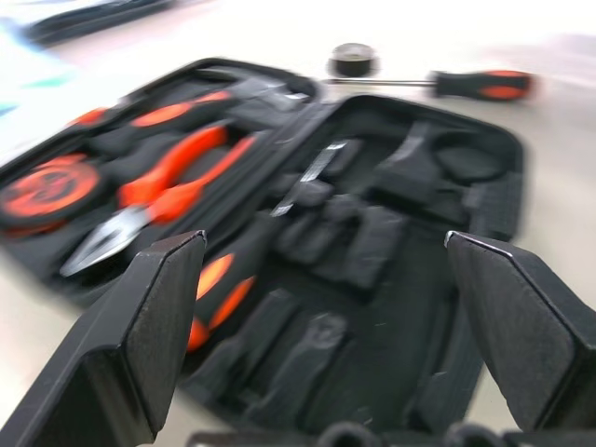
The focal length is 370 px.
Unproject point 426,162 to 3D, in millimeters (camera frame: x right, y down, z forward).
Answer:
(81, -39, 229)

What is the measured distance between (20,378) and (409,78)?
37.4 cm

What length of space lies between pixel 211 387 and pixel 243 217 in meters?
0.093

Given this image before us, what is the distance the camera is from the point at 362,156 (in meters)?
0.254

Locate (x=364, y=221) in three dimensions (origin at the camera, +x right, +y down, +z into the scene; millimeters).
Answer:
(37, -2, 198)

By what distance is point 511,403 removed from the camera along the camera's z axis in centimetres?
7.2

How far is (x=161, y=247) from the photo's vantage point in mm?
85

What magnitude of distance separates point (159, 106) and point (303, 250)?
17.8 centimetres

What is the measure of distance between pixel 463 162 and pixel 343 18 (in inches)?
13.16

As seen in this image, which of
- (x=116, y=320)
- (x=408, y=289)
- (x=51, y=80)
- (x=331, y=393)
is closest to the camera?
(x=116, y=320)

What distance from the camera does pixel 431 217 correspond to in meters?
0.217

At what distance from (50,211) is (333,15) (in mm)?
436

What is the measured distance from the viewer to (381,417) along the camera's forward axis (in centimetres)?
14.2

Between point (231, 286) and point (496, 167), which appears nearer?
point (231, 286)

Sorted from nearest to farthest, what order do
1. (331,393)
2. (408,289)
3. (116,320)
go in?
1. (116,320)
2. (331,393)
3. (408,289)

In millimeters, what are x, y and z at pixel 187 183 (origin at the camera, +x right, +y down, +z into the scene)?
(-66, -25, 224)

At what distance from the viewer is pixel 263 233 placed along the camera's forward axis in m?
0.193

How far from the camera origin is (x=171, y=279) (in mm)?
77

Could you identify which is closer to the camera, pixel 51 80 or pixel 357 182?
pixel 357 182

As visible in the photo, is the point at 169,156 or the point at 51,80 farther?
the point at 51,80

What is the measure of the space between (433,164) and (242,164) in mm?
120

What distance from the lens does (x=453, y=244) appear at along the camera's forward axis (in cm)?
10.1

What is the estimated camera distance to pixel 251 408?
0.134 metres
